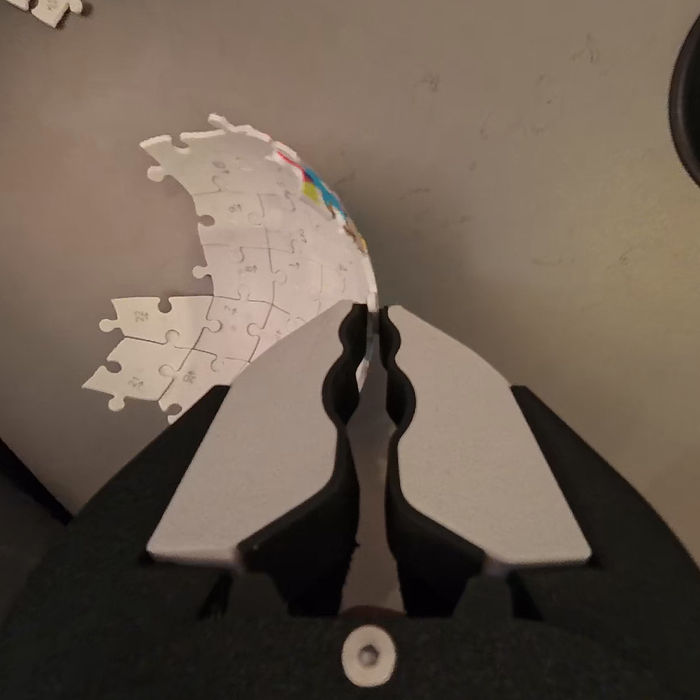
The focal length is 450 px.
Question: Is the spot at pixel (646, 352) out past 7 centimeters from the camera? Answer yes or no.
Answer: yes

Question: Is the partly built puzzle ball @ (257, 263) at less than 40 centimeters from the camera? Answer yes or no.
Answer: yes

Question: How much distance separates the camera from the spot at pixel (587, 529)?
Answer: 6.5 centimeters

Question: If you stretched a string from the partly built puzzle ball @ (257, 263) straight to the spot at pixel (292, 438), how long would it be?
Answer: 12.6 centimeters

